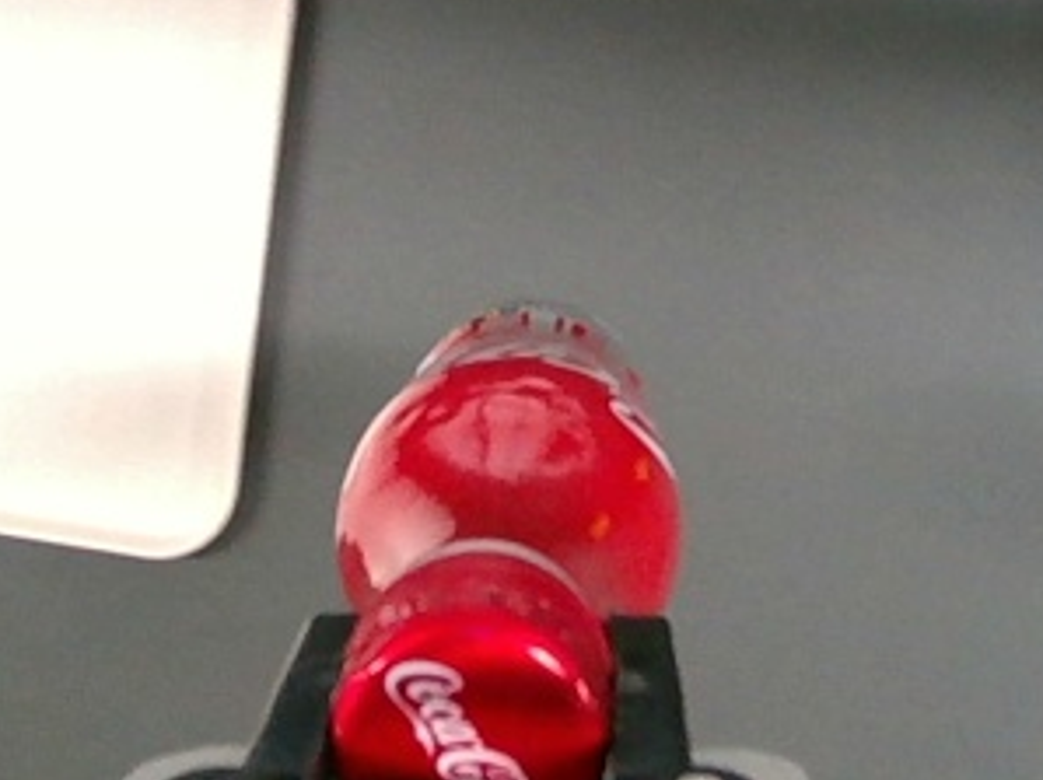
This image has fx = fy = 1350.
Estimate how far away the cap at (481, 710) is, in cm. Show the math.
Physical size ≈ 2.5 cm
Edges: (334, 710), (610, 710)
Apparent size = 610 - 334 = 276 px
Distance = focal length × physical size / apparent size = 1350 × 2.5 / 276 = 12.2 cm
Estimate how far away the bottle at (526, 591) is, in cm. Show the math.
Physical size ≈ 4.2 cm
Edges: (346, 588), (668, 594)
Apparent size = √((668 - 346)² + (594 - 588)²) = 322 px
Distance = focal length × physical size / apparent size = 1350 × 4.2 / 322 = 17.6 cm
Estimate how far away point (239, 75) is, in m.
0.554
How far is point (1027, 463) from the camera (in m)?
0.547
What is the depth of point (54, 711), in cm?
57.5
